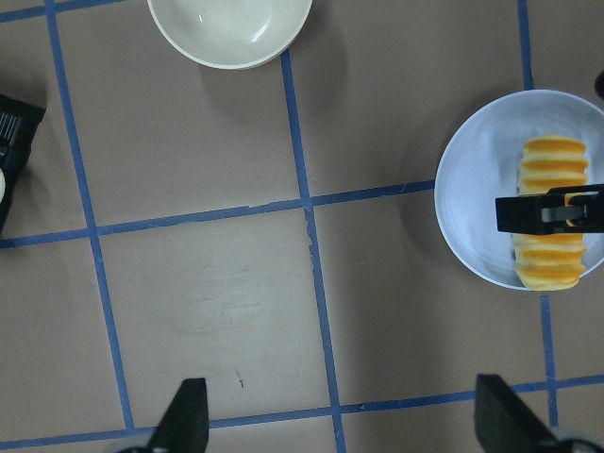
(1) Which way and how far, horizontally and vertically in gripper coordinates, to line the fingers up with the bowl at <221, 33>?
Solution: left by 9.9 centimetres and up by 22.1 centimetres
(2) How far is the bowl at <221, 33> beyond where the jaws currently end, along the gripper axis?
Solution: approximately 30.9 centimetres
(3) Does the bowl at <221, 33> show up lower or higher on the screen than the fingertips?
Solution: higher
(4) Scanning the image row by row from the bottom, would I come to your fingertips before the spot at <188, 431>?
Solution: no
